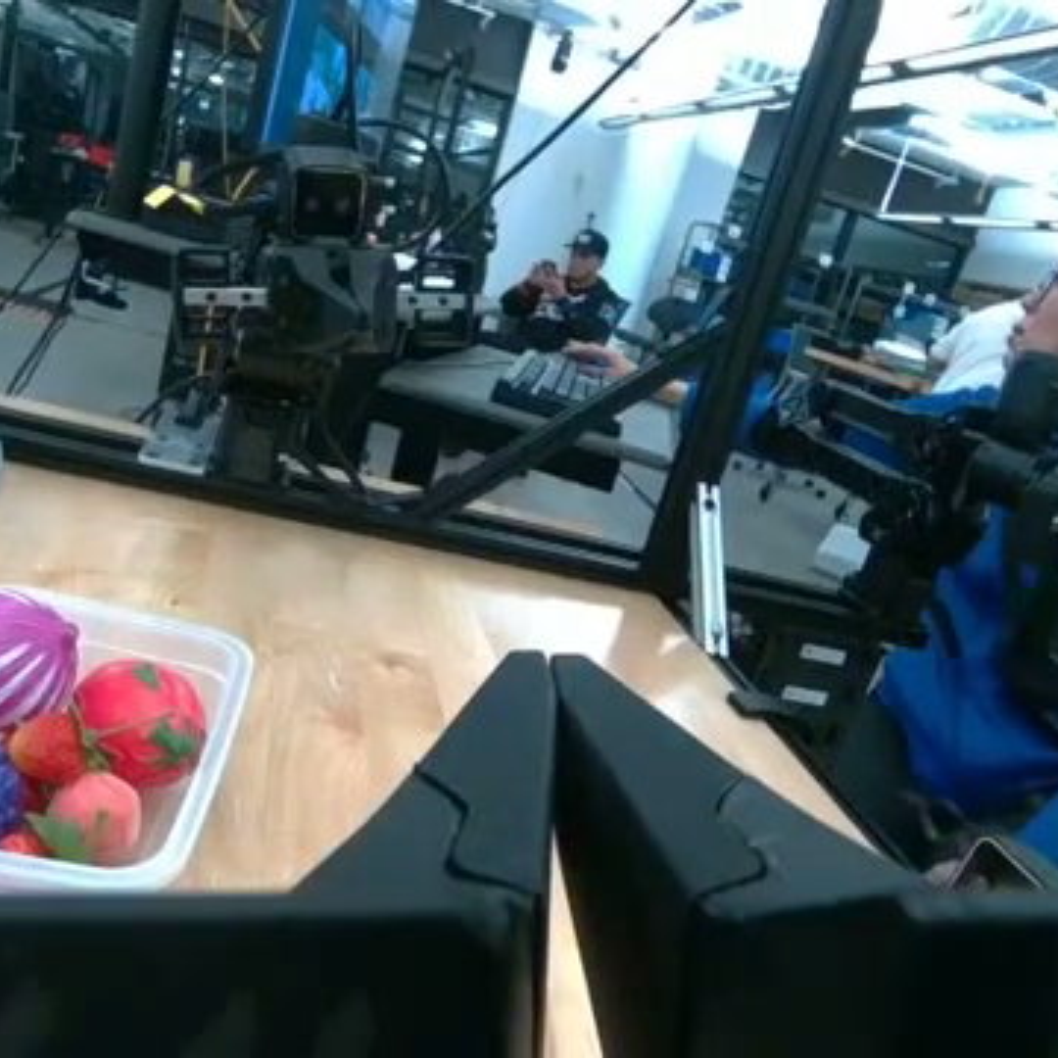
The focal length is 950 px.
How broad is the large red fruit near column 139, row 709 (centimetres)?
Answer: 4.1 cm
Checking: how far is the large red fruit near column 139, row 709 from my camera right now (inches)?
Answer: 14.2 in
